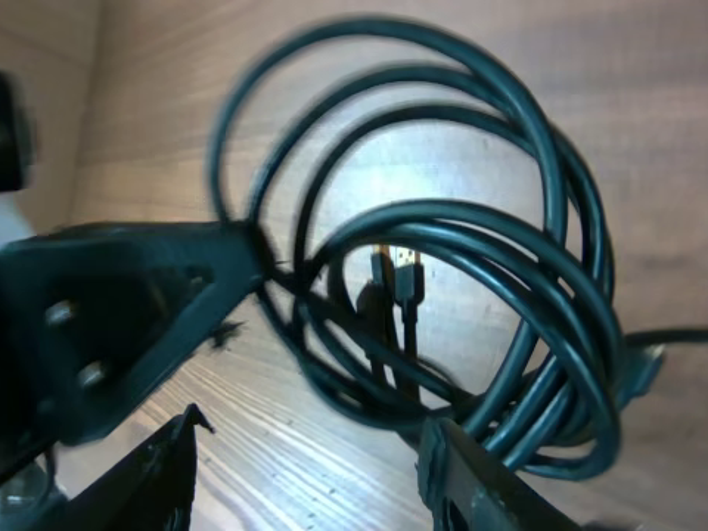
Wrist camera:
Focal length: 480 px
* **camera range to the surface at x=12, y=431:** 5 inches
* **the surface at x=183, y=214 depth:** 22 inches
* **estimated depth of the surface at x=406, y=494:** 14 inches
